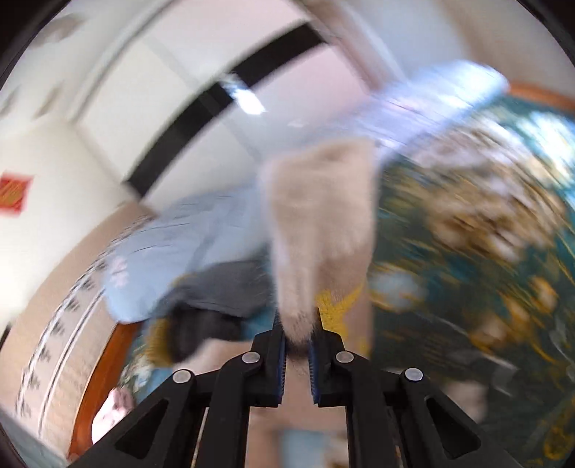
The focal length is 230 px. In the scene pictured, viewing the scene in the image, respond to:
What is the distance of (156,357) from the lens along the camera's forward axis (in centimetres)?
31.3

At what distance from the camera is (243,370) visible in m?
0.068

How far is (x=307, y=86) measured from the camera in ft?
4.563

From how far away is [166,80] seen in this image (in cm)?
124.8

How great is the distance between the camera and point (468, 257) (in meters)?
0.199

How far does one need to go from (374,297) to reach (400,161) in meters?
0.346

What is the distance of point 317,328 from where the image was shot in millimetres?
95

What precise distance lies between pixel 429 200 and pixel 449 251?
0.116 m

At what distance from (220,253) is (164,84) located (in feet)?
5.122

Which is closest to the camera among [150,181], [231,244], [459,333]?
[459,333]

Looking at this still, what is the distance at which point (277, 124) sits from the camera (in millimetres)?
1525

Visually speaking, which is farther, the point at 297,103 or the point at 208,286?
the point at 297,103

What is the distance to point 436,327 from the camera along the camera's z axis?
0.175m

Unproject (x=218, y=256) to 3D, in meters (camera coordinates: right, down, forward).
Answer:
(-0.205, 0.063, 0.640)

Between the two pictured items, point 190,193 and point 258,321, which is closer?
point 258,321

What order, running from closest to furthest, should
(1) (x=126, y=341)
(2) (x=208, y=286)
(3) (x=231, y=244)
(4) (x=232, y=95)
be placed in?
1. (2) (x=208, y=286)
2. (3) (x=231, y=244)
3. (1) (x=126, y=341)
4. (4) (x=232, y=95)

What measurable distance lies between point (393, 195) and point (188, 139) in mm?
1616

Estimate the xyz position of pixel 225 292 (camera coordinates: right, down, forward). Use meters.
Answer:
(-0.116, 0.108, 0.401)

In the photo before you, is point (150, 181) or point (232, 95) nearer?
point (232, 95)

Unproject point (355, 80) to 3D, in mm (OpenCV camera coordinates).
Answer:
(499, -1177, 1364)

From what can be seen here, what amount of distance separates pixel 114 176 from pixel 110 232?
0.745 m

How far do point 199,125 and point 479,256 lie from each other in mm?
1769

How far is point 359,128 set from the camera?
0.591 m
